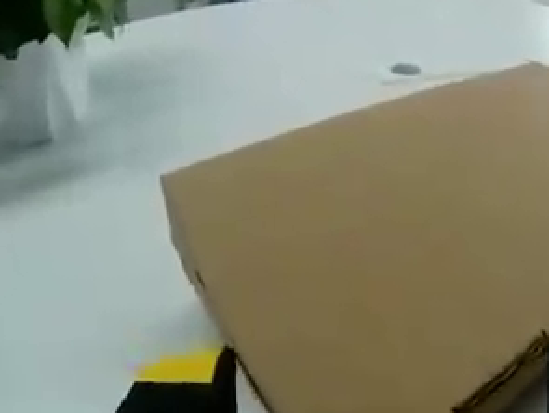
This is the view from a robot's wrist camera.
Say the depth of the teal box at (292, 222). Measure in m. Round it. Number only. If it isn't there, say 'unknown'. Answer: unknown
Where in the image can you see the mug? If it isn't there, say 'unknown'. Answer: unknown
